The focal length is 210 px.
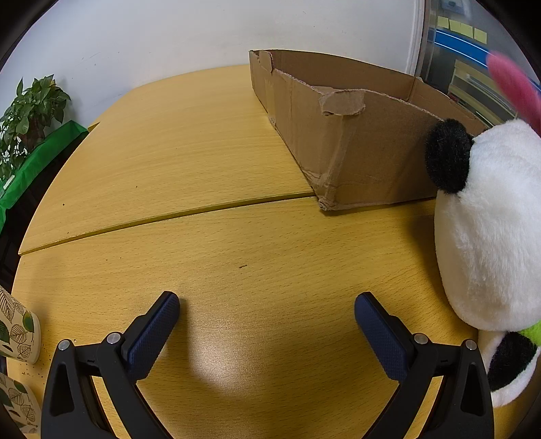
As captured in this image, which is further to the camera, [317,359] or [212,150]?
[212,150]

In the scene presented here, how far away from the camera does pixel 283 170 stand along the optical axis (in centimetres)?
18.8

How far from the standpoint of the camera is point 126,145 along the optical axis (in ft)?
0.776

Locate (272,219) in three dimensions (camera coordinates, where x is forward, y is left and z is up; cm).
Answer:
(15.0, -0.2, 0.0)

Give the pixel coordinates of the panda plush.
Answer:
(488,243)

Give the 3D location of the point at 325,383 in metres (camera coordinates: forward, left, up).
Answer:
(0.082, -0.029, -0.084)

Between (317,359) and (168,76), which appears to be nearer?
(317,359)

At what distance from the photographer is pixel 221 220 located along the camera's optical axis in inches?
5.86

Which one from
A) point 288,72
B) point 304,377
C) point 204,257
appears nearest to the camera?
point 304,377

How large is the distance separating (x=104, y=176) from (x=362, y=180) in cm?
26.9

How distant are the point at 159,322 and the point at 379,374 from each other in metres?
0.119

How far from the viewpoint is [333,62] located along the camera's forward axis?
0.338 metres

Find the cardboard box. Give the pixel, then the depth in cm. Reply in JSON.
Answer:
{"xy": [342, 134], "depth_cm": 10.3}

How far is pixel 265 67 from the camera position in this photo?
20.6 centimetres

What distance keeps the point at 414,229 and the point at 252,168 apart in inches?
6.07

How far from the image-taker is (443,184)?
8.0cm

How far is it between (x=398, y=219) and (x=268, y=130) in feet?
0.583

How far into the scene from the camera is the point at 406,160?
0.403ft

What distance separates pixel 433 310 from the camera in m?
0.103
